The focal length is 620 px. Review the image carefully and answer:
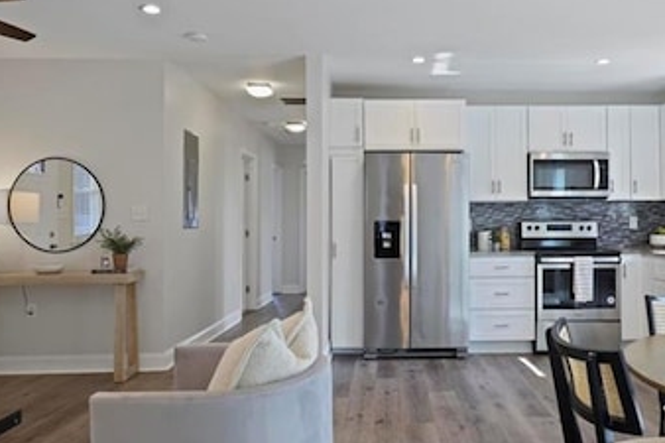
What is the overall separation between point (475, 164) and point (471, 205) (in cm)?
46

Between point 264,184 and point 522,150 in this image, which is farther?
point 264,184

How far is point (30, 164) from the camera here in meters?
5.00

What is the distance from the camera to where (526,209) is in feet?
18.9

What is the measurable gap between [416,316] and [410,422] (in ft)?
5.30

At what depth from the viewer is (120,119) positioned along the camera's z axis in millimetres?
4974

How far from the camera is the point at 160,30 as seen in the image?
4.12 metres

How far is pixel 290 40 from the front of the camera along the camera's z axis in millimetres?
4283

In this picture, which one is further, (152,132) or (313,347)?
(152,132)

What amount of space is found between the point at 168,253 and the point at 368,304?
65.3 inches

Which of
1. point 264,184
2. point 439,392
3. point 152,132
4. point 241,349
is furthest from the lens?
point 264,184

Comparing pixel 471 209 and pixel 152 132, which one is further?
pixel 471 209

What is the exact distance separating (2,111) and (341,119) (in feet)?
8.53

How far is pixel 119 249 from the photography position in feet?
15.7

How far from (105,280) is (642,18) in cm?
402

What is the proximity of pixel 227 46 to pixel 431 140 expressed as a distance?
1852mm

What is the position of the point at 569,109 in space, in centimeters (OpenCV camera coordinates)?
(217, -102, 543)

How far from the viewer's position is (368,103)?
5285mm

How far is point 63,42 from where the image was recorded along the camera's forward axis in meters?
4.47

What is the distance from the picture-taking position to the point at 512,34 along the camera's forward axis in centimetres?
398

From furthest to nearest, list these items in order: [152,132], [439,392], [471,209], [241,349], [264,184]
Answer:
[264,184]
[471,209]
[152,132]
[439,392]
[241,349]

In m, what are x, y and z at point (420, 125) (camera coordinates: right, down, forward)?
(0.77, -0.83, 5.24)

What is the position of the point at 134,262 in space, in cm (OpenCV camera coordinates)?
(-151, 32, 499)
